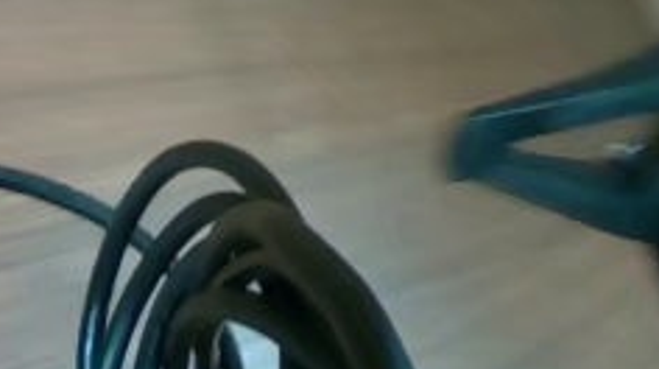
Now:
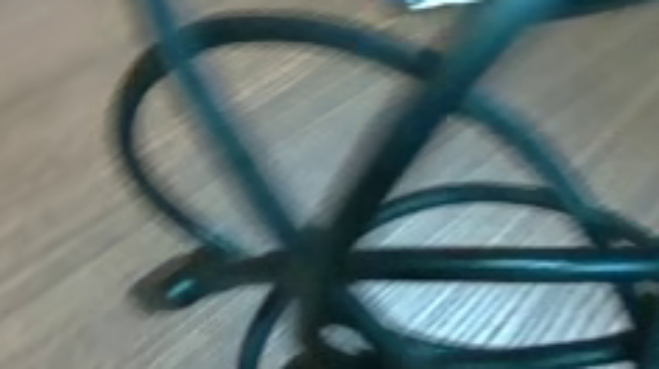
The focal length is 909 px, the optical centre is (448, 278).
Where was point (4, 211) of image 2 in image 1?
out of view
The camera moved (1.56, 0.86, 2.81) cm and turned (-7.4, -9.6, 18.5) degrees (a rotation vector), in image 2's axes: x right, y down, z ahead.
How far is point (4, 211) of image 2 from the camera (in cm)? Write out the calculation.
Match in image 1: out of view, so can't triangulate
Depth ≈ 33.1 cm
